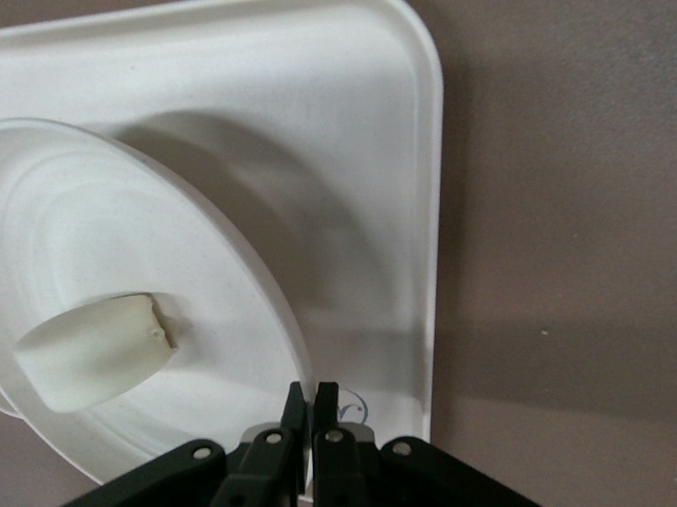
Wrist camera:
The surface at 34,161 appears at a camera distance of 174 millimetres.
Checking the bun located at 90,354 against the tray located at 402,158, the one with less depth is the tray.
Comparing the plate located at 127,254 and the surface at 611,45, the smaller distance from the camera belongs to the surface at 611,45.
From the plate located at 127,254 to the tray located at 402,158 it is 142 millimetres.
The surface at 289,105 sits 151 millimetres from the camera.
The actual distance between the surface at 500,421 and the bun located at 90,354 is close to 181 millimetres.
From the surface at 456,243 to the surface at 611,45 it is 74 millimetres.
